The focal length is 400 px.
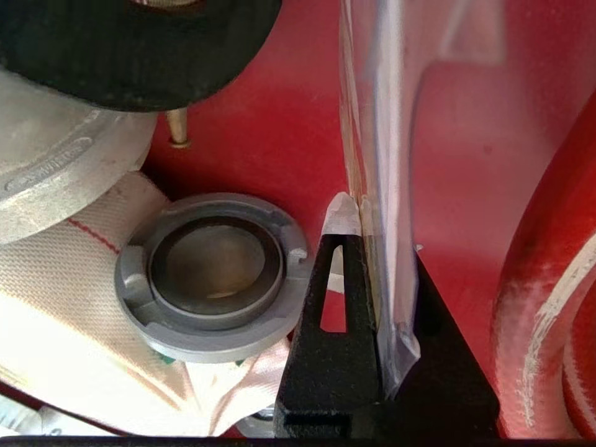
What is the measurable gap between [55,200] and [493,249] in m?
0.208

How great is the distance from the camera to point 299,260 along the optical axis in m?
0.220

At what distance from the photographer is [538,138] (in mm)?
169

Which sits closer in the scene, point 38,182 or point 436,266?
point 38,182

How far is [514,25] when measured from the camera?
0.142m

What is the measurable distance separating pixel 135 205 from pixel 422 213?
0.163 m

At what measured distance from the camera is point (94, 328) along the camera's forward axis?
21.2 cm

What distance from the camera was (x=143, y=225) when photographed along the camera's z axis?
0.756ft

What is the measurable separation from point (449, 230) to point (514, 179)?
0.047 meters

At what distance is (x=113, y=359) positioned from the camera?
0.739 feet

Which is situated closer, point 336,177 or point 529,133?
point 529,133

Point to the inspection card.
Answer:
(379, 112)

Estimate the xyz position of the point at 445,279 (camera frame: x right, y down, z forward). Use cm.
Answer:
(9.4, 3.6, 25.3)

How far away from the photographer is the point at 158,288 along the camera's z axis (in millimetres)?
206

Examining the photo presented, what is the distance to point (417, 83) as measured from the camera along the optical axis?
0.548 feet

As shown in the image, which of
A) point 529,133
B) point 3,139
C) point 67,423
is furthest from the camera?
point 67,423

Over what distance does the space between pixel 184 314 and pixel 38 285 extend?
0.220ft

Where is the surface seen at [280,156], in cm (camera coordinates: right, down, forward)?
(-0.9, -3.7, 22.7)

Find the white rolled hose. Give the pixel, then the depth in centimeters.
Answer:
(22, 298), 19.2 centimeters
